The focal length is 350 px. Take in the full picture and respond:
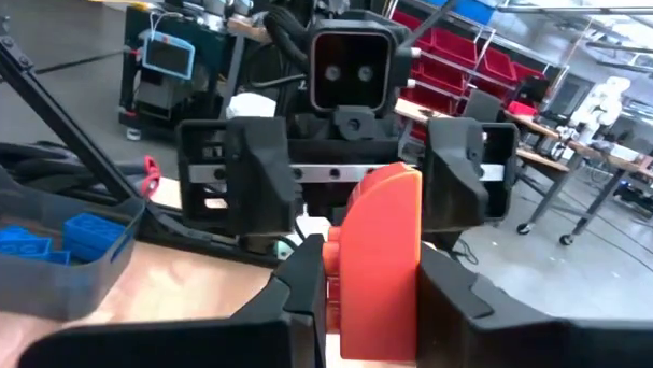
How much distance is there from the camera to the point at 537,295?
2.50 m

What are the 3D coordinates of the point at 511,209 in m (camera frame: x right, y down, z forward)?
(2.022, 0.277, 3.759)

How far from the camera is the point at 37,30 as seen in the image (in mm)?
3616

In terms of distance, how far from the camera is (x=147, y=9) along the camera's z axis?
2160 mm

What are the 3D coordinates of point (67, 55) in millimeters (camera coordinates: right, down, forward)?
(-2486, -1232, 3350)

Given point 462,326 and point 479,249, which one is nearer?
point 462,326

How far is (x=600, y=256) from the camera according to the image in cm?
358.8

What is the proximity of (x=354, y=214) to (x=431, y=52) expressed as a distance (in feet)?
13.49

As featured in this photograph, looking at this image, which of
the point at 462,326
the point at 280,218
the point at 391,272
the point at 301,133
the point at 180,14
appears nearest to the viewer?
the point at 462,326

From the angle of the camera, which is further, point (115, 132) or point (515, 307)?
point (115, 132)

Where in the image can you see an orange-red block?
(380,252)

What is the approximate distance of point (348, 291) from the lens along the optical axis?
0.09 meters

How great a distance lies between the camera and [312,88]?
20.4cm

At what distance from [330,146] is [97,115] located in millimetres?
3031

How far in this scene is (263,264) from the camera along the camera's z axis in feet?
1.72

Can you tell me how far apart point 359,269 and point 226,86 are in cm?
260.3

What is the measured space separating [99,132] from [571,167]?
12.762 feet

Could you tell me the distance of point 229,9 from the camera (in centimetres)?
241.9
